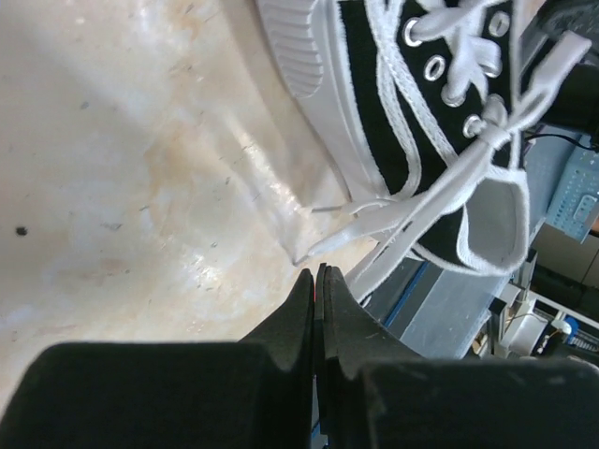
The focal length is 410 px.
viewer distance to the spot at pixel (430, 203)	15 centimetres
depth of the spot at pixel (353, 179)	19 centimetres
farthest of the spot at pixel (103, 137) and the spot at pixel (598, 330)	the spot at pixel (598, 330)
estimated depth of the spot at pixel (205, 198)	16 centimetres
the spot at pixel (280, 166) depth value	19 centimetres
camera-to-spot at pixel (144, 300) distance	16 centimetres
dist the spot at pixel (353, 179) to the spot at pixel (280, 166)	4 centimetres
